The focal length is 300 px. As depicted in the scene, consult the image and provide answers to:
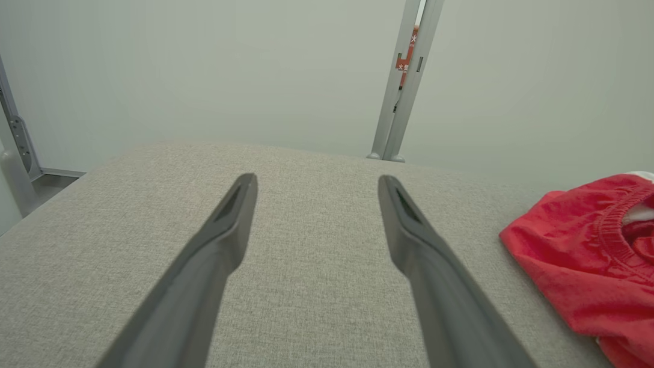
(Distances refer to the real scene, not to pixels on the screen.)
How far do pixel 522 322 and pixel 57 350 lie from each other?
0.339 meters

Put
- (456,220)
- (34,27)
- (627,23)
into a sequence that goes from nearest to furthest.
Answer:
(456,220) → (34,27) → (627,23)

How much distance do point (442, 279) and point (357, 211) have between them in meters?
0.264

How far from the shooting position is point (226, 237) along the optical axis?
7.8 cm

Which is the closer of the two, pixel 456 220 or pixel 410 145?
pixel 456 220

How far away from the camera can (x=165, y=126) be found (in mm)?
735

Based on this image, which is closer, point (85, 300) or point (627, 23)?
point (85, 300)

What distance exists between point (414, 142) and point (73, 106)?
0.903 m

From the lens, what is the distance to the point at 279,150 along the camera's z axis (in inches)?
17.75

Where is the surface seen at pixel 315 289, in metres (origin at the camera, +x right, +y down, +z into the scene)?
(-0.009, 0.086, 0.242)

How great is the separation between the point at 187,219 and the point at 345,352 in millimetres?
193

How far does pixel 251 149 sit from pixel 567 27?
0.754 m

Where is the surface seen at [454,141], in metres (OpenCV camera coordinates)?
(0.340, -0.113, 0.793)

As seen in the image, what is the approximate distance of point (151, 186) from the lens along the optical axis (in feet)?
1.086

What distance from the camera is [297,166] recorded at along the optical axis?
41.1 cm

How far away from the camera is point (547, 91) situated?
0.726 m

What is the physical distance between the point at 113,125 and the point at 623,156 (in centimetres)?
140.4

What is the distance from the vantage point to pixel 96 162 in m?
0.775

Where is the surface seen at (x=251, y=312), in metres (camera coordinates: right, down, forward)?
(-0.056, 0.096, 0.218)

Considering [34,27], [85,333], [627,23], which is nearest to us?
[85,333]

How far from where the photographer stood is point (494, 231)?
0.340m

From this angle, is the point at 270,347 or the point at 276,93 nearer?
the point at 270,347

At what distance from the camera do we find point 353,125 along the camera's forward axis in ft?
2.489
